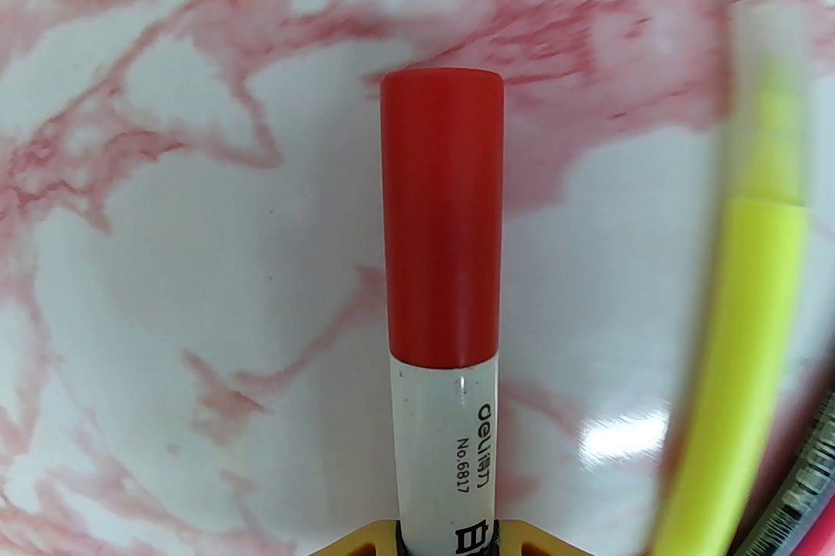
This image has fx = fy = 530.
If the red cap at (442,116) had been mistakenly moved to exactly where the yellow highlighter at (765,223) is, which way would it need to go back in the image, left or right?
left
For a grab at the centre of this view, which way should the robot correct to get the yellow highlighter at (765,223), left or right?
right
